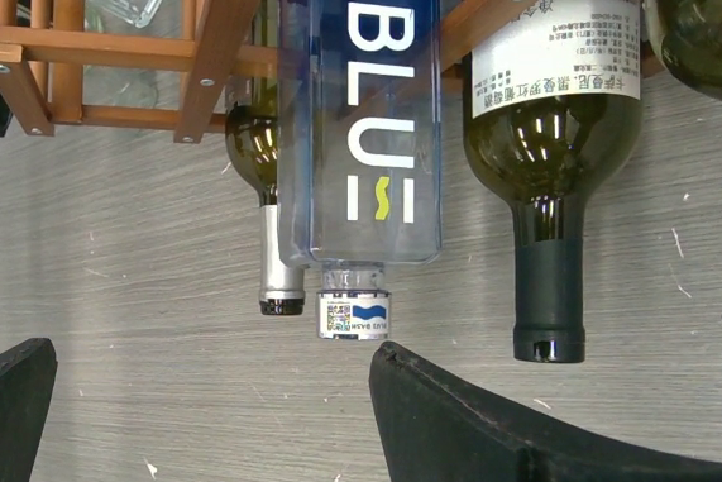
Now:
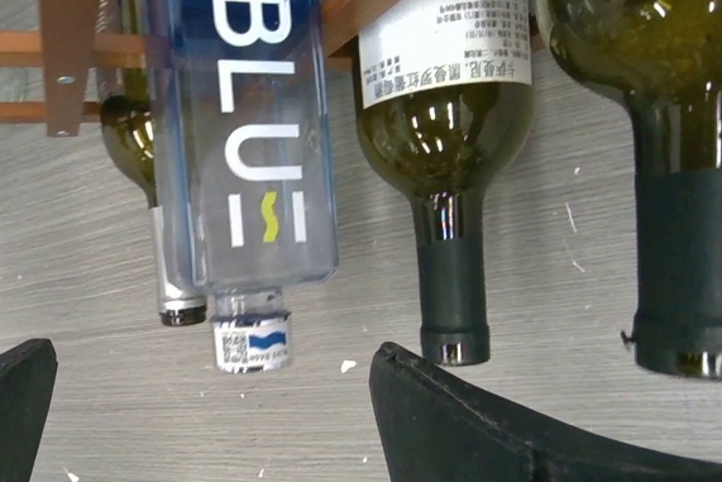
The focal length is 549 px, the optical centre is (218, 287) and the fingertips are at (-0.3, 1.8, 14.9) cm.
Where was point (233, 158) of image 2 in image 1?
[355, 144]
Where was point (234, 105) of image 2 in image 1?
[359, 100]
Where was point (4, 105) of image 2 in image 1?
[141, 111]
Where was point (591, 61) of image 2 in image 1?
[701, 64]
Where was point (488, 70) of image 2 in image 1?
[597, 82]
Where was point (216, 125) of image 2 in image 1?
[342, 116]
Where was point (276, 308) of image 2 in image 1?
[378, 285]
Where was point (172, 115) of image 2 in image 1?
[302, 107]
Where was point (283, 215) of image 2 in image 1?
[395, 198]
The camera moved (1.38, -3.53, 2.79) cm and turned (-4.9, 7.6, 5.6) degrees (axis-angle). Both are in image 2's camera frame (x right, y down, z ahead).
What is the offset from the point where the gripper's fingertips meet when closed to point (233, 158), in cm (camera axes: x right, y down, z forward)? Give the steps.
Match in image 1: (355, 144)
Lens distortion: small
Corrected for the turn = (355, 144) rotated by (4.9, -7.6, -5.6) degrees = (266, 87)
Disparity in y = 87 − 158 = -71 px
Pixels from centre = 87 − 287 = -200 px
Depth = (focal length × move down − pixels from centre × move ahead) ÷ disparity = (549 × (-3.53) − (-200) × 2.79) ÷ (-71) = (-1937.97 − (-558)) ÷ (-71) = -1379.97 ÷ (-71) = 19.4 cm
Right of the camera = (x − centre x) × depth ÷ focal length = (233 − 218) × 19.4 ÷ 549 = 0.5 cm
Down from the camera = (y − centre y) × depth ÷ focal length = (158 − 287) × 19.4 ÷ 549 = -4.6 cm
Offset = (right, down, depth) − fingertips = (0.5, -4.6, 19.4) − (-0.3, 1.8, 14.9) = (0.8, -6.4, 4.5) cm
Between the fingers? no
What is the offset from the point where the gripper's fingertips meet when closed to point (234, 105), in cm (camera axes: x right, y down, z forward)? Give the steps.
Match in image 1: (359, 100)
Lens distortion: small
Corrected for the turn = (359, 100) rotated by (4.9, -7.6, -5.6) degrees = (266, 41)
Disparity in y = 41 − 105 = -64 px
Pixels from centre = 41 − 287 = -246 px
Depth = (focal length × move down − pixels from centre × move ahead) ÷ disparity = (549 × (-3.53) − (-246) × 2.79) ÷ (-64) = (-1937.97 − (-686.34)) ÷ (-64) = -1251.63 ÷ (-64) = 19.6 cm
Right of the camera = (x − centre x) × depth ÷ focal length = (234 − 218) × 19.6 ÷ 549 = 0.6 cm
Down from the camera = (y − centre y) × depth ÷ focal length = (105 − 287) × 19.6 ÷ 549 = -6.5 cm
Offset = (right, down, depth) − fingertips = (0.6, -6.5, 19.6) − (-0.3, 1.8, 14.9) = (0.9, -8.3, 4.7) cm
Between the fingers? no
